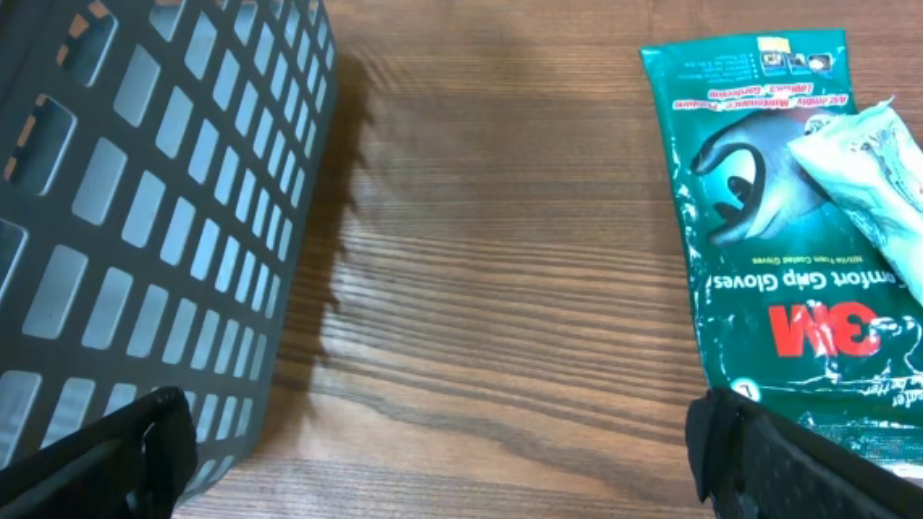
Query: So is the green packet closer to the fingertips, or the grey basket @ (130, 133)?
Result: The grey basket
